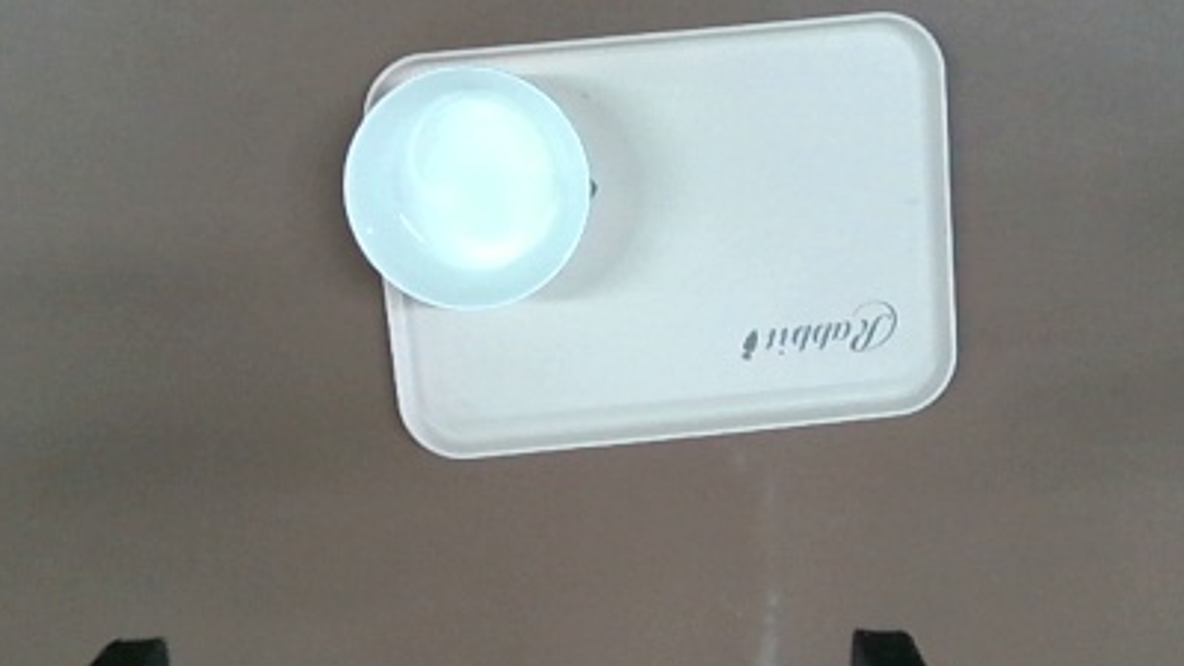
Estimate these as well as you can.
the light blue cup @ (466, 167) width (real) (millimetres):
118
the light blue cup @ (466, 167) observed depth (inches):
23.2
